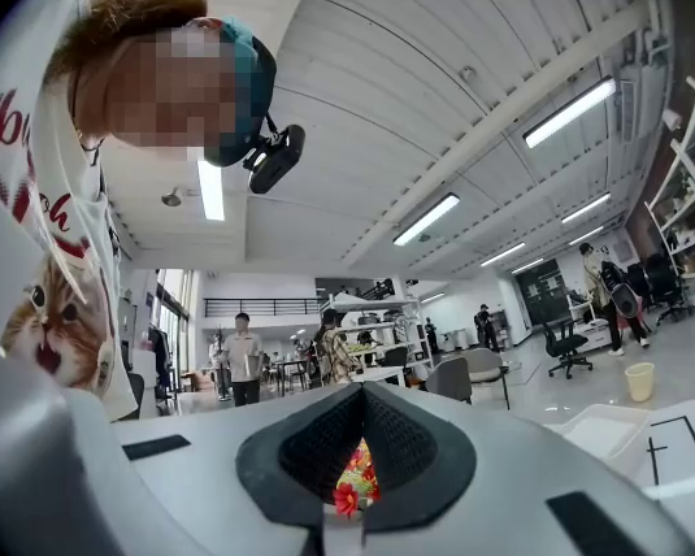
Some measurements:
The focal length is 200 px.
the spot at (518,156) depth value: 1.859 m
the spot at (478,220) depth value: 3.323 m
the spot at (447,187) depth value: 2.483 m
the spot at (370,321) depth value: 3.524 m
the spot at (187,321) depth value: 5.600 m
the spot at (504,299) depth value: 4.075 m
